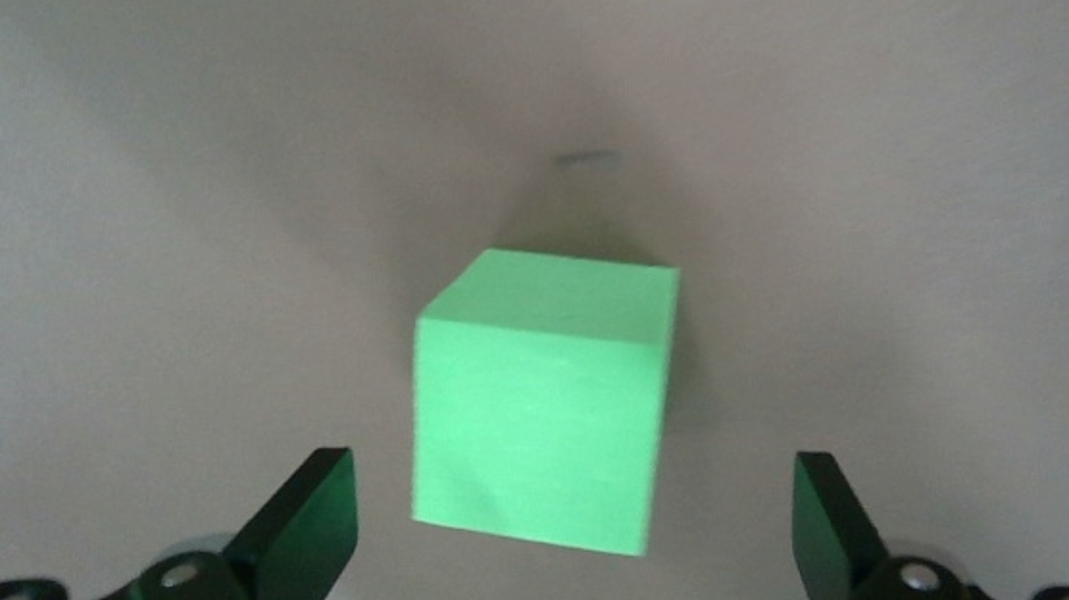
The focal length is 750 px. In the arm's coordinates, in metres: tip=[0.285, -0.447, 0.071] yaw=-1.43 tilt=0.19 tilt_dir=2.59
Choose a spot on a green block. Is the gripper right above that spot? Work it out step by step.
Green block: pixel (548, 397)
Spot straight below the gripper: (586, 455)
Offset right in the image: about -0.008 m
Offset up in the image: about 0.015 m
Image right, in the arm's axes = (cos(yaw), sin(yaw)) = (cos(-1.43), sin(-1.43)) = (0.140, -0.990)
Image up, in the arm's axes = (-sin(yaw), cos(yaw)) = (0.990, 0.140)
Move = offset right * image right + offset up * image up = -0.008 * (0.140, -0.990) + 0.015 * (0.990, 0.140) = (0.014, 0.010) m
New position = tip + move = (0.285, -0.447) + (0.014, 0.010) = (0.299, -0.437) m
Length of the move = sqrt(0.014^2 + 0.010^2) = 0.017 m
Lined up (within 0.02 m)? 0.017 < 0.02, so yes
